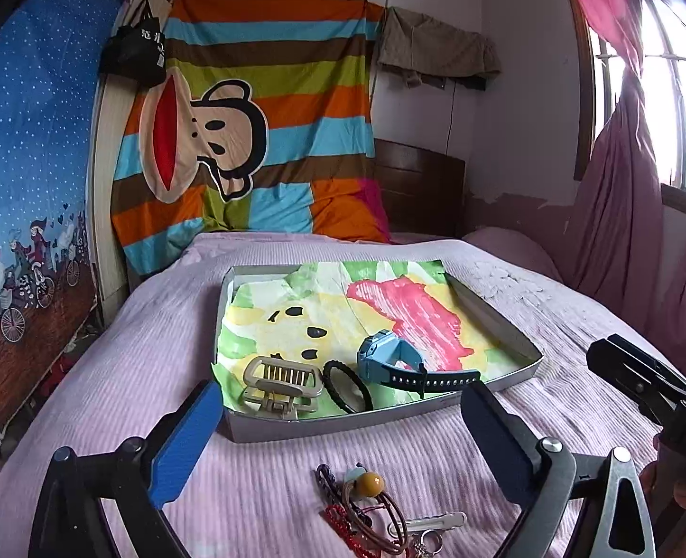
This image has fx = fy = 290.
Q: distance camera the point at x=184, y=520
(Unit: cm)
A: 10.5 cm
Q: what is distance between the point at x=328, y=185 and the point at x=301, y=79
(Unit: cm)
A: 66.6 cm
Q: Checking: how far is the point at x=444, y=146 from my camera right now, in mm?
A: 1652 mm
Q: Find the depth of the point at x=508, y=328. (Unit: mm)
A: 349 mm
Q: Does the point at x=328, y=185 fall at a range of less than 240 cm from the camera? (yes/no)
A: yes
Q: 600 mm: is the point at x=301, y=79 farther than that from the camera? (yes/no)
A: yes
